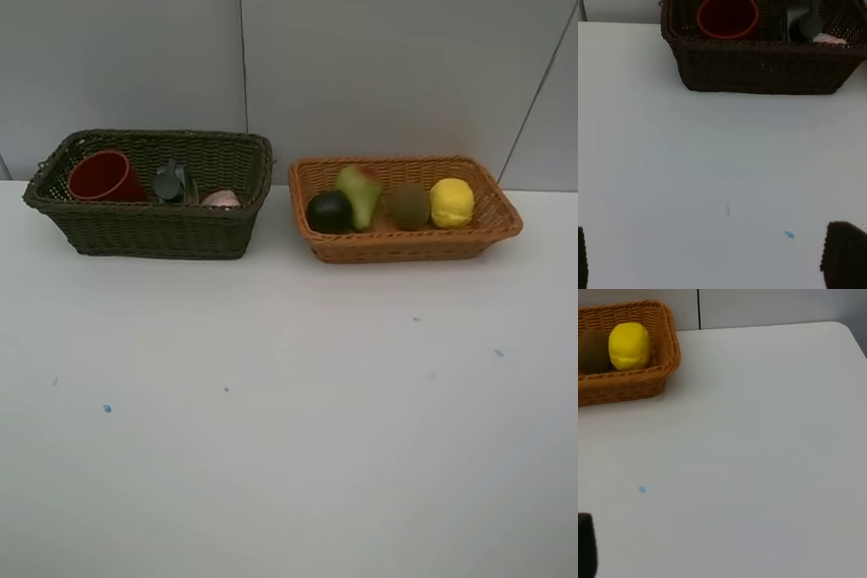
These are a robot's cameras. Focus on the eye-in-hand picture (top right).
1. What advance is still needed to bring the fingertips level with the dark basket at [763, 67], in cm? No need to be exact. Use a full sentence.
The forward distance from the fingertips along the gripper's pointing direction to the dark basket at [763, 67] is 35 centimeters.
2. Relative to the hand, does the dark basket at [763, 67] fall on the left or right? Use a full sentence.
Measured against the claw, the dark basket at [763, 67] lies right.
